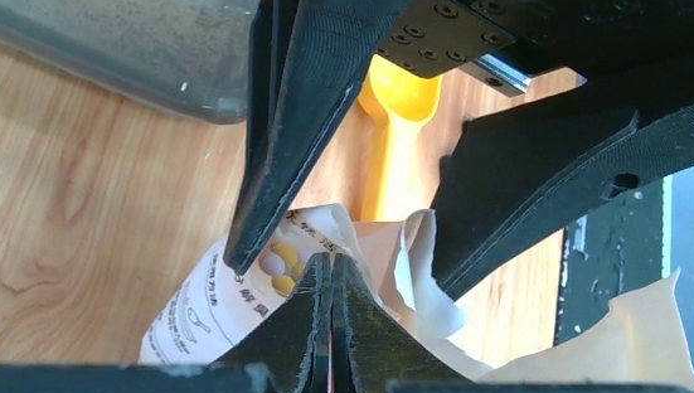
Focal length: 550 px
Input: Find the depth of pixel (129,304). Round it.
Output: 30 cm.
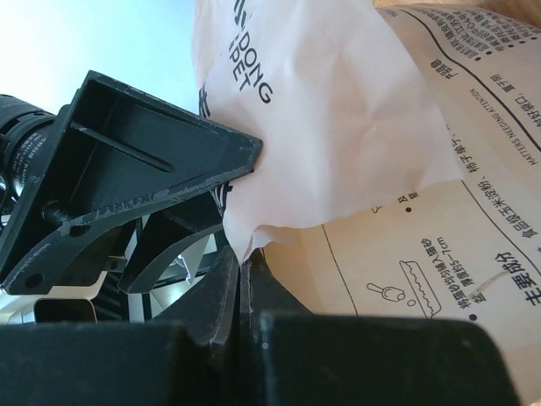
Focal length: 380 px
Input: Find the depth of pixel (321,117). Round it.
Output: 12 cm.
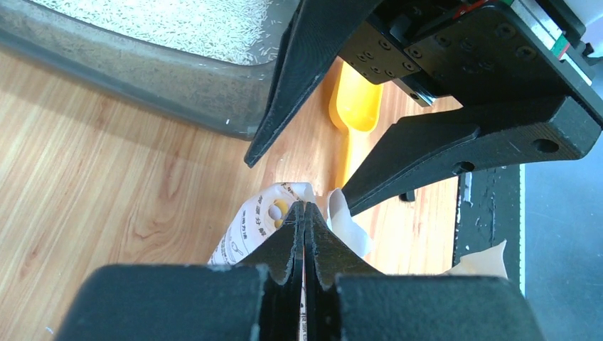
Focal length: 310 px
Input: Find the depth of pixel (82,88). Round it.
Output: 29 cm.
